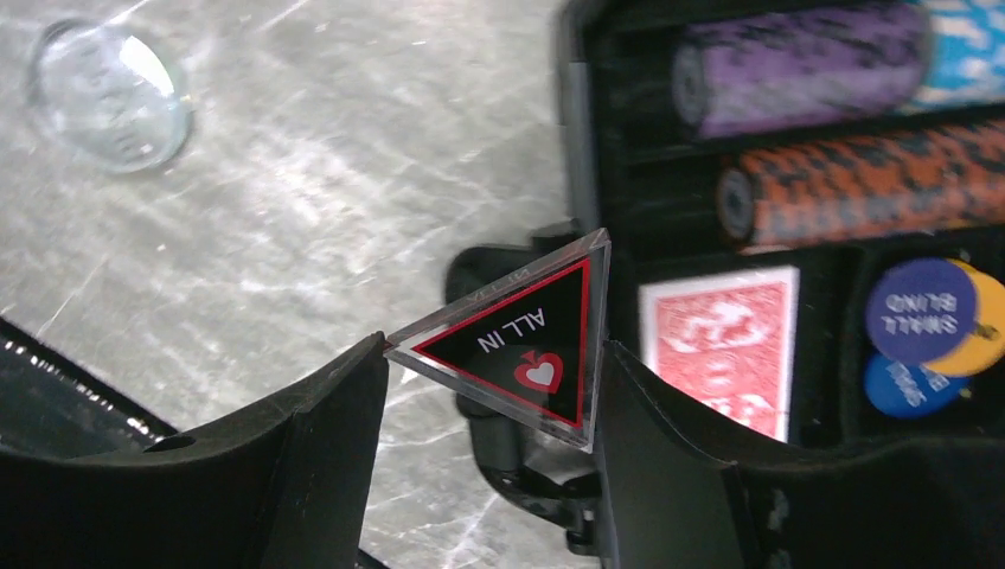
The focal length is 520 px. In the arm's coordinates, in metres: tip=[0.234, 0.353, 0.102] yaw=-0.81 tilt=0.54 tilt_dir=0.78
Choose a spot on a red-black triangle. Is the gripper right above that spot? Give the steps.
Red-black triangle: pixel (514, 349)
Where the gripper would land: (492, 346)
Offset right in the picture ≈ 0.007 m
Offset up in the picture ≈ 0.003 m
Picture right, in the arm's axes = (cos(yaw), sin(yaw)) = (cos(-0.81), sin(-0.81)) = (0.689, -0.724)
Picture up, in the arm's axes = (-sin(yaw), cos(yaw)) = (0.724, 0.689)
Move = offset right × picture right + offset up × picture up = 0.007 × (0.689, -0.724) + 0.003 × (0.724, 0.689) = (0.007, -0.003) m
New position = tip + move = (0.234, 0.353) + (0.007, -0.003) = (0.241, 0.350) m
Distance to move = √(0.007² + (-0.003)²) = 0.008 m
Lined up (within 0.02 m)? 0.008 < 0.02, so yes
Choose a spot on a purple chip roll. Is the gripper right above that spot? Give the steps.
Purple chip roll: pixel (776, 71)
Where the gripper would land: (492, 346)
Offset right in the picture ≈ 0.091 m
Offset up in the picture ≈ 0.077 m
Picture right, in the arm's axes = (cos(yaw), sin(yaw)) = (cos(-0.81), sin(-0.81)) = (0.689, -0.724)
Picture up, in the arm's axes = (-sin(yaw), cos(yaw)) = (0.724, 0.689)
Move = offset right × picture right + offset up × picture up = 0.091 × (0.689, -0.724) + 0.077 × (0.724, 0.689) = (0.118, -0.013) m
New position = tip + move = (0.234, 0.353) + (0.118, -0.013) = (0.352, 0.340) m
Distance to move = √(0.118² + (-0.013)²) = 0.119 m
Lined up (within 0.02 m)? 0.119 ≥ 0.02, so no
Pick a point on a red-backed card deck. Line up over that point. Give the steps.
Red-backed card deck: pixel (717, 331)
Where the gripper would land: (492, 346)
Offset right in the picture ≈ 0.093 m
Offset up in the picture ≈ -0.025 m, ignoring height (the point only appears above the landing spot because of the viewpoint)
Picture right, in the arm's axes = (cos(yaw), sin(yaw)) = (cos(-0.81), sin(-0.81)) = (0.689, -0.724)
Picture up, in the arm's axes = (-sin(yaw), cos(yaw)) = (0.724, 0.689)
Move = offset right × picture right + offset up × picture up = 0.093 × (0.689, -0.724) + (-0.025) × (0.724, 0.689) = (0.046, -0.085) m
New position = tip + move = (0.234, 0.353) + (0.046, -0.085) = (0.280, 0.268) m
Distance to move = √(0.046² + (-0.085)²) = 0.097 m
Lined up before the move (within 0.02 m)? 0.097 ≥ 0.02, so no
